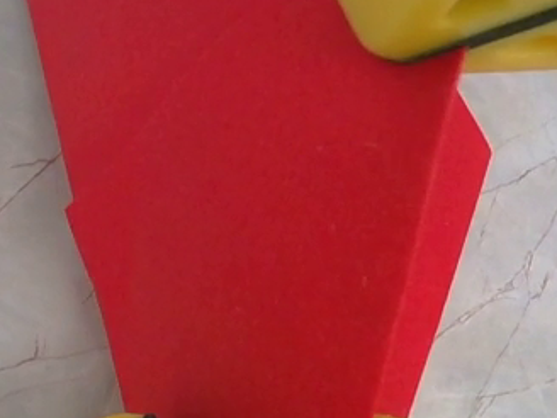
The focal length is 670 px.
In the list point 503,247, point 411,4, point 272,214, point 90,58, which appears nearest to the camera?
point 411,4

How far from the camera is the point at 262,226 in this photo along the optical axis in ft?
0.281

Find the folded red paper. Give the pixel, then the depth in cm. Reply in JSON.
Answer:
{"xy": [252, 179], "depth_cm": 8.7}

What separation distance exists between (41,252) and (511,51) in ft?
0.312

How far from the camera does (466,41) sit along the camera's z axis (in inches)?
2.52

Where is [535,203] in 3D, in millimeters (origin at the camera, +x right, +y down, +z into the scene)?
(61, -1, 163)

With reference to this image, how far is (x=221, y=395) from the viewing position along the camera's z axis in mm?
93

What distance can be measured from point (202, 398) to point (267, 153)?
0.121ft

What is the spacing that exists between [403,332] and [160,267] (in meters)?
0.059

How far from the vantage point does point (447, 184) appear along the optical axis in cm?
15.4

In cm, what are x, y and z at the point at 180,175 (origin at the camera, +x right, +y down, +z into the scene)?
(-1.5, -0.5, 9.9)

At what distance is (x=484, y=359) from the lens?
5.67 inches

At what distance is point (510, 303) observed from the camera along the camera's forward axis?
0.494ft

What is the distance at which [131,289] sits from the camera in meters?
0.112

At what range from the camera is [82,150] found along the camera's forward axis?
0.414 feet

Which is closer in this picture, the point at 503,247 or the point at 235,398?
the point at 235,398

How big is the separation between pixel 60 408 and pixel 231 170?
60 mm

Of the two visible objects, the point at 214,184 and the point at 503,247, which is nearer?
the point at 214,184
